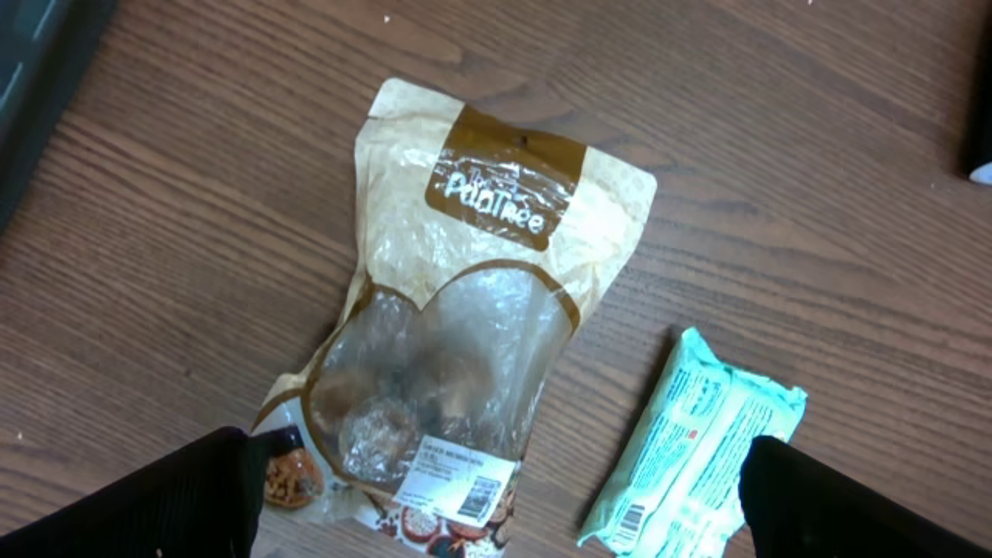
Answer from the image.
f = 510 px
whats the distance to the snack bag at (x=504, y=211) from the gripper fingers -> 17.2 centimeters
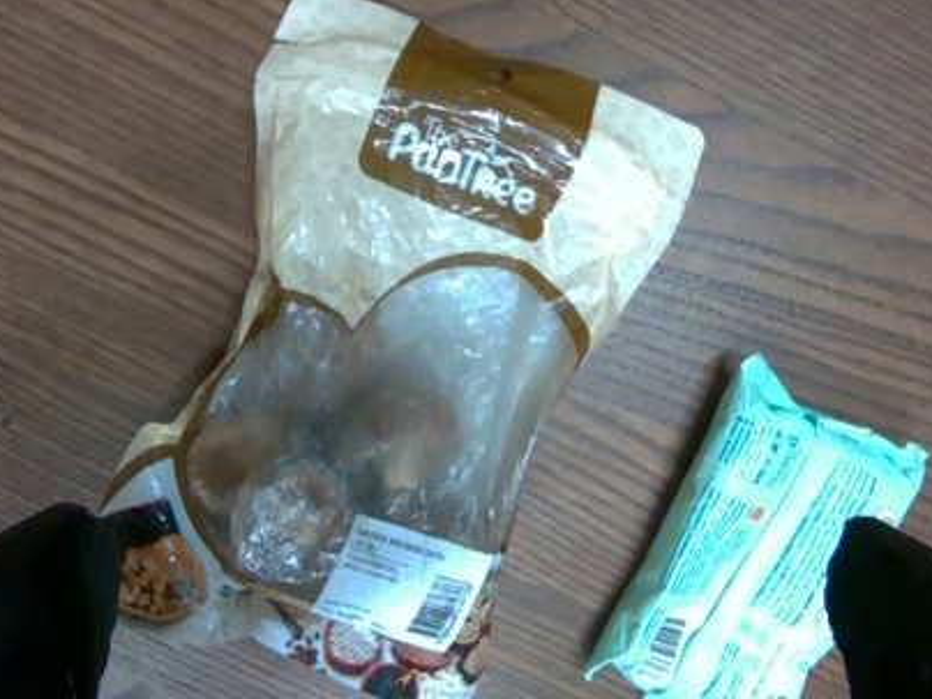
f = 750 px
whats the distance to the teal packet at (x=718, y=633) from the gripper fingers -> 21.0 centimeters
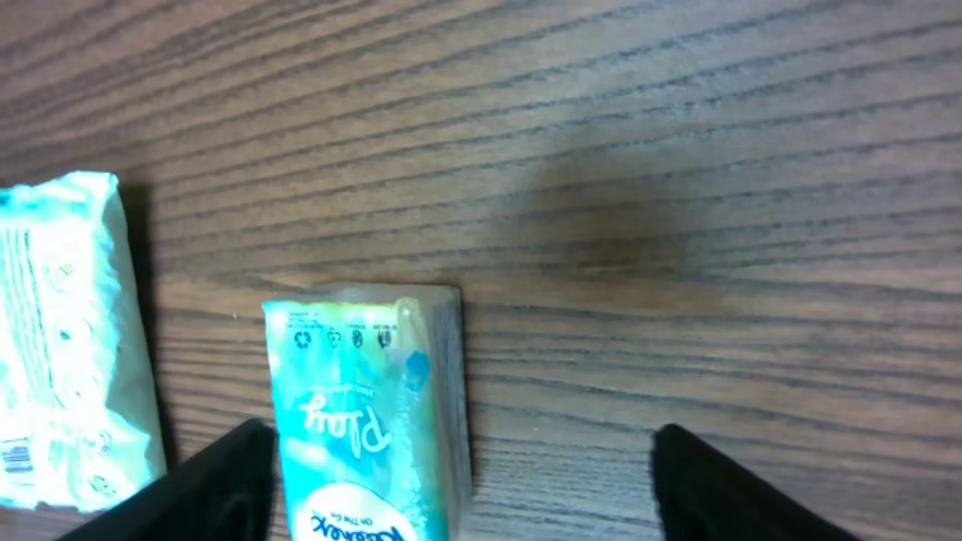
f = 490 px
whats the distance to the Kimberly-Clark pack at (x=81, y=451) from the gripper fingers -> 15.5 centimeters
